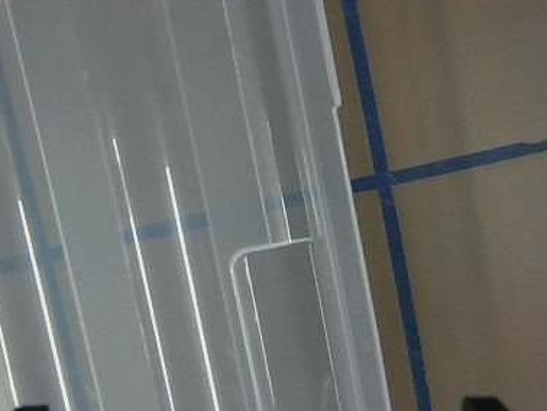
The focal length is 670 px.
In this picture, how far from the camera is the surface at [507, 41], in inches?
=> Roughly 18.7 in
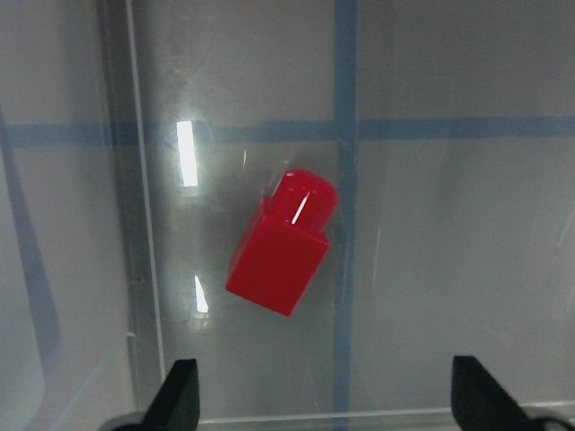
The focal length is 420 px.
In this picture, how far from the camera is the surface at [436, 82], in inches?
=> Roughly 7.5 in
